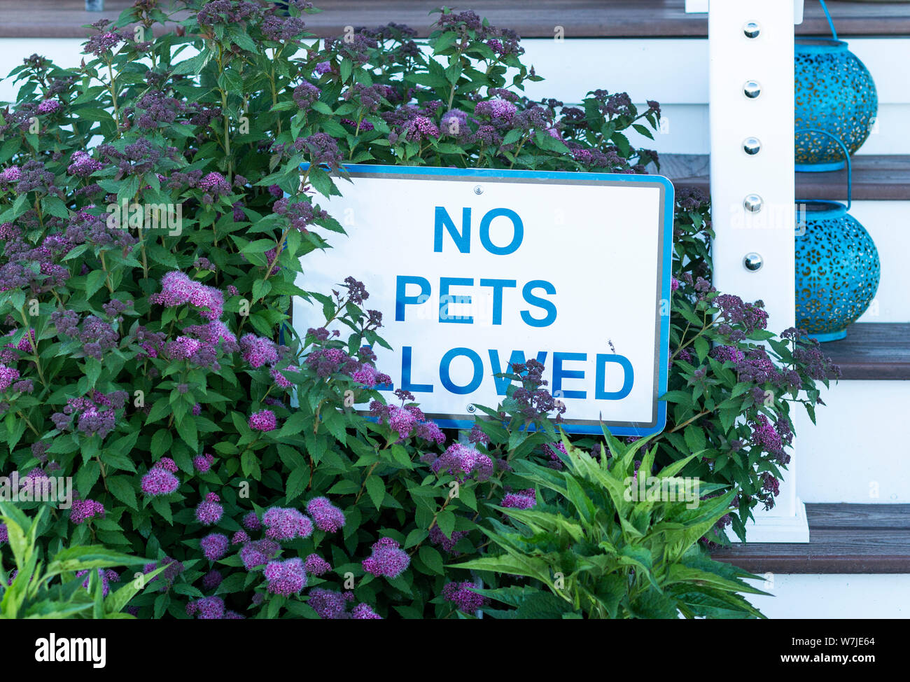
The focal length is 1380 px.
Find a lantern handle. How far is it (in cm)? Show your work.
Position in the image: (845, 157)
Endpoints: (816, 127), (852, 205)
Apparent size = √((852 − 816)² + (205 − 127)²) = 86 px
Physical size ≈ 11.9 cm
Depth = focal length × physical size / apparent size = 1380 × 11.9 / 86 = 191.0 cm
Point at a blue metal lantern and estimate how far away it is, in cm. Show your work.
Position in the image: (834, 265)
Endpoints: (831, 339), (836, 139)
Apparent size = √((836 − 831)² + (339 − 139)²) = 200 px
Physical size ≈ 26.9 cm
Depth = focal length × physical size / apparent size = 1380 × 26.9 / 200 = 185.6 cm
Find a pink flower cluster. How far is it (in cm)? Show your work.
Position in the image: (407, 421)
Endpoints: (369, 405), (445, 438)
Apparent size = √((445 − 369)² + (438 − 405)²) = 83 px
Physical size ≈ 8.7 cm
Depth = focal length × physical size / apparent size = 1380 × 8.7 / 83 = 144.7 cm
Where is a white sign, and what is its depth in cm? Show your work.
Position in the image: (509, 286)
Endpoints: (309, 253), (667, 324)
Apparent size = √((667 − 309)² + (324 − 253)²) = 365 px
Physical size ≈ 43.1 cm
Depth = focal length × physical size / apparent size = 1380 × 43.1 / 365 = 163.0 cm
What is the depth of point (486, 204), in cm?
162.2
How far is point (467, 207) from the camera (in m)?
1.623
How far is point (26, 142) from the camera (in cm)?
162.8
